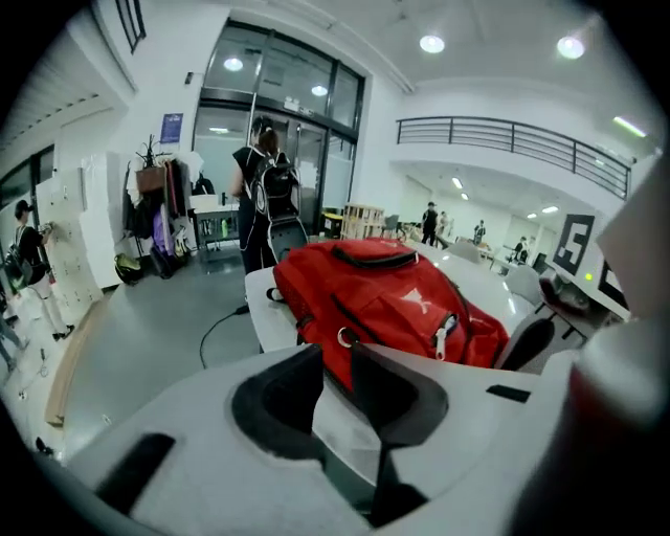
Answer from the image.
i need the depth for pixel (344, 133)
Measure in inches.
118.8 in

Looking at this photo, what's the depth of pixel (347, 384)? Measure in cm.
16.1 cm

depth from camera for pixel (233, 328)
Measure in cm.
105.6 cm

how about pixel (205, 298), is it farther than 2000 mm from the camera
No

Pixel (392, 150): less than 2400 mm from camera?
No

